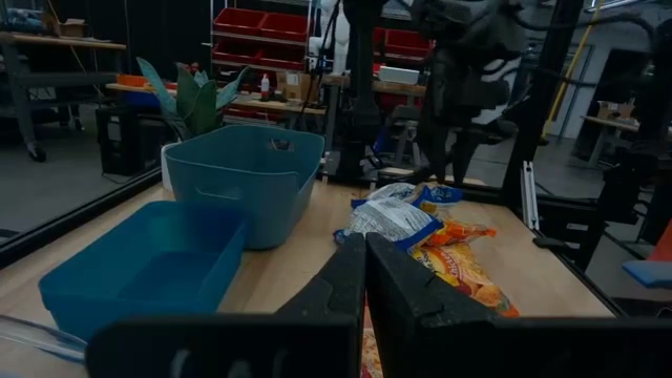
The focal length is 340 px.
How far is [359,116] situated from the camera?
2.332 feet

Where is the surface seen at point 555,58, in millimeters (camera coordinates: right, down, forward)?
(417, -256, 645)

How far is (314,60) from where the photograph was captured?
2591 mm

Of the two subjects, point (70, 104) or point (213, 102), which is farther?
point (70, 104)

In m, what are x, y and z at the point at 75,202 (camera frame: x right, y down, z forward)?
(-1.798, 0.072, 2.297)

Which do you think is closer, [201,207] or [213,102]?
[201,207]

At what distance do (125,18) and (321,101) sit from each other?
93.85 inches

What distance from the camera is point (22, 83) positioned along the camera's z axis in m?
2.865

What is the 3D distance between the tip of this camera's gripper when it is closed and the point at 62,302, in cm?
28.6

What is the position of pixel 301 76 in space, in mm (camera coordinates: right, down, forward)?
(-295, -935, 2748)

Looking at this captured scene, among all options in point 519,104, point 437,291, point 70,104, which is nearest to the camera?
point 437,291

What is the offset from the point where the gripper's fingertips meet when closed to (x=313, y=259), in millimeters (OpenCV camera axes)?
(-45, 76, 367)

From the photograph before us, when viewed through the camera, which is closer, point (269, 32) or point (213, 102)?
point (213, 102)

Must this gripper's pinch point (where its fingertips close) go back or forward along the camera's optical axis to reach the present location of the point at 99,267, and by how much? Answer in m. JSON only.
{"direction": "forward", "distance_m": 0.224}

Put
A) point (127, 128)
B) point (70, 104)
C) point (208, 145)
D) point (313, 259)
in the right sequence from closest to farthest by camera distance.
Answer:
point (313, 259) < point (208, 145) < point (127, 128) < point (70, 104)

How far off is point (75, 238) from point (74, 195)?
245.3 cm

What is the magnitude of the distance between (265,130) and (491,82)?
400 millimetres

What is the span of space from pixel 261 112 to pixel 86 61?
2.080 meters

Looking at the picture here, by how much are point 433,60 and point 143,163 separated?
2994 millimetres

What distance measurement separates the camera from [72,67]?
11.091 ft

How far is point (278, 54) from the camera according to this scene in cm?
342.1

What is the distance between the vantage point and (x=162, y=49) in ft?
11.387

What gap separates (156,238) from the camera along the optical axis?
1.406 ft

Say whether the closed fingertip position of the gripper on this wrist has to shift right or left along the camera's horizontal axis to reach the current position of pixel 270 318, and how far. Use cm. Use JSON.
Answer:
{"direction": "left", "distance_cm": 1.7}

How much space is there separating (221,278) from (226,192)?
118 millimetres

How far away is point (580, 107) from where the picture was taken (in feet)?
14.758

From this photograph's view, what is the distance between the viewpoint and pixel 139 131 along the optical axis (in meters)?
2.804
